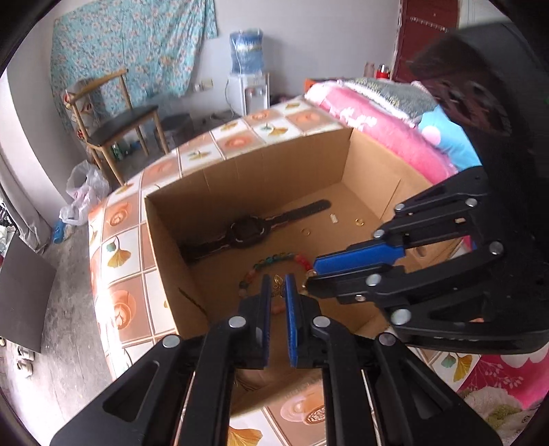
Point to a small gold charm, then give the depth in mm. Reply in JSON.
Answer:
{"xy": [279, 285], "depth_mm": 245}

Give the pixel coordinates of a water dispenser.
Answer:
[247,69]

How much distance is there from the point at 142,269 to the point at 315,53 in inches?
84.34

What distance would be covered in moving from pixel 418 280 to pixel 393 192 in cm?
22.1

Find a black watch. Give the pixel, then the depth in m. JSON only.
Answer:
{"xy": [247, 233], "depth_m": 0.272}

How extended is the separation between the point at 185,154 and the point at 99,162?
3.410 feet

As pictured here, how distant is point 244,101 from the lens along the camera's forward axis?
138.7cm

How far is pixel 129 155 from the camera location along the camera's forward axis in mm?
1252

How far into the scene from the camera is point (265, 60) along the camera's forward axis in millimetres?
1323

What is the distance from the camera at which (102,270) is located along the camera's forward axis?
250 millimetres

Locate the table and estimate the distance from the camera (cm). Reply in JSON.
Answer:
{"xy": [116, 260], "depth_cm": 26.0}

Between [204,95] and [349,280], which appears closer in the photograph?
[349,280]

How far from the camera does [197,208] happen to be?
234mm

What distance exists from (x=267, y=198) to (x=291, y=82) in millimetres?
1870

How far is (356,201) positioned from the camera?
32.4 centimetres

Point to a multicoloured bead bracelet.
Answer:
(274, 260)

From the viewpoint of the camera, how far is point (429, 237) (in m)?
0.103

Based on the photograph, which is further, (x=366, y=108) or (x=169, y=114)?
(x=169, y=114)

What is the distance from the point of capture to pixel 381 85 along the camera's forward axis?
511 mm

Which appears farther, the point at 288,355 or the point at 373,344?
the point at 288,355

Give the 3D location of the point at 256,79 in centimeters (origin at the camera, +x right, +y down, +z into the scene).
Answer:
(-13.8, -111.7, 126.4)

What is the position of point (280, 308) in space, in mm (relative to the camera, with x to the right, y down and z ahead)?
(6, 87, 225)

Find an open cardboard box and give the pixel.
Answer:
(164, 247)
